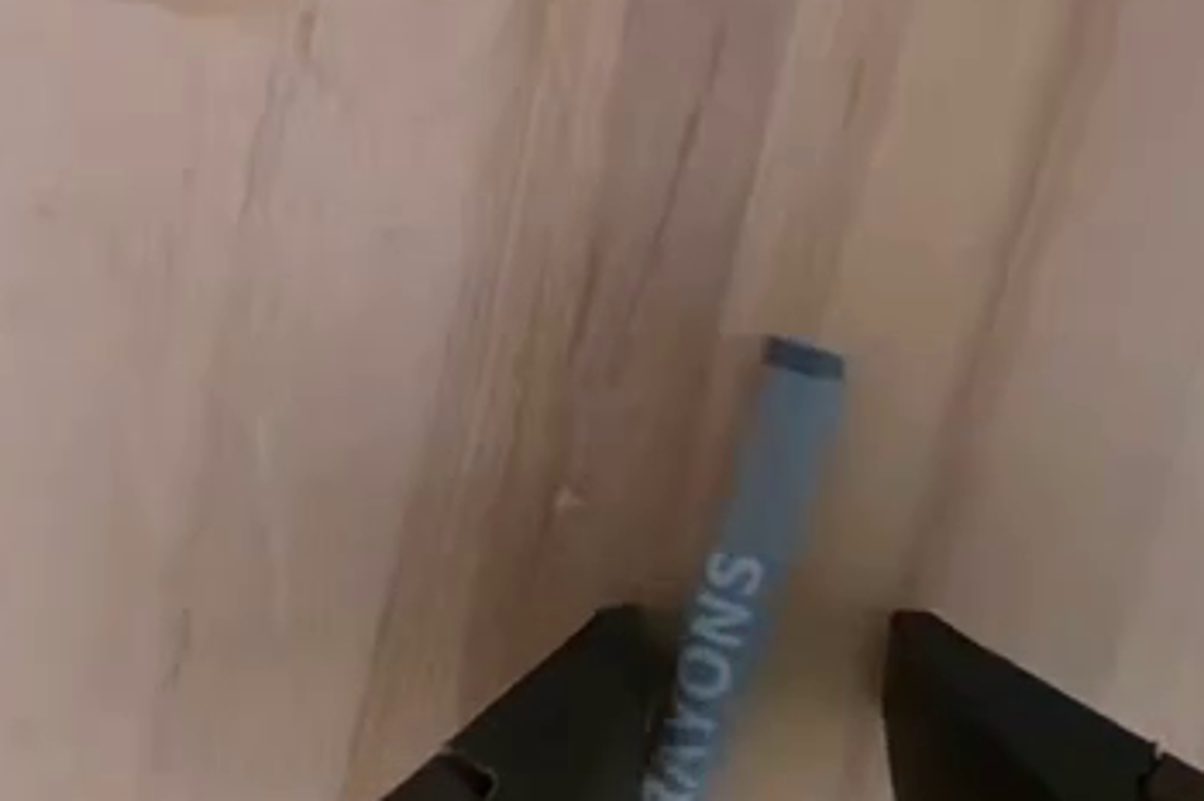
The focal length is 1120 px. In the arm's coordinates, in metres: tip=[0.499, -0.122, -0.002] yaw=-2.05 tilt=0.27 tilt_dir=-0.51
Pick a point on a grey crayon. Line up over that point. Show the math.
Grey crayon: pixel (713, 630)
Where the gripper would land: (775, 655)
Gap right in the image ~ -0.007 m
Gap up in the image ~ 0.004 m
Image right, in the arm's axes = (cos(yaw), sin(yaw)) = (cos(-2.05), sin(-2.05)) = (-0.461, -0.887)
Image up, in the arm's axes = (-sin(yaw), cos(yaw)) = (0.887, -0.461)
Move = gap right * image right + gap up * image up = -0.007 * (-0.461, -0.887) + 0.004 * (0.887, -0.461) = (0.007, 0.004) m
Goal = tip + move = (0.499, -0.122) + (0.007, 0.004) = (0.506, -0.118) m
Length of the move = sqrt(0.007**2 + 0.004**2) = 0.008 m
Lined up before moving (within 0.02 m)? 0.008 < 0.02, so yes
